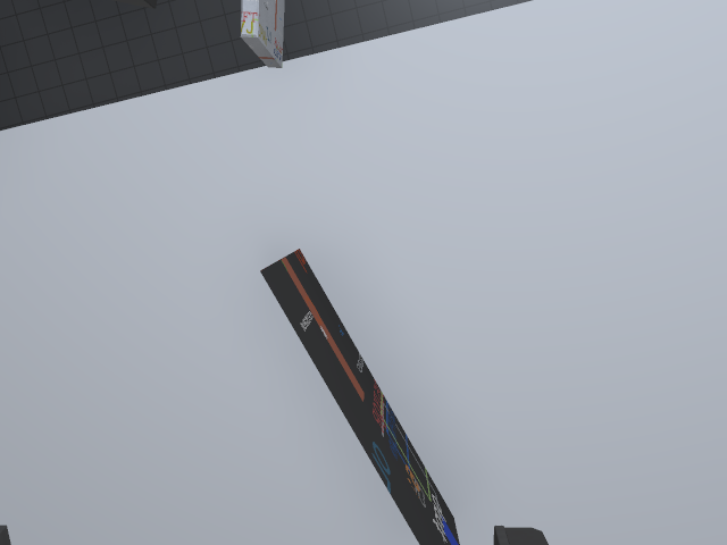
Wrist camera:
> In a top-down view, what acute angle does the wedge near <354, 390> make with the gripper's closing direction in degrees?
62
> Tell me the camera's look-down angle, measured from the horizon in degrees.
82
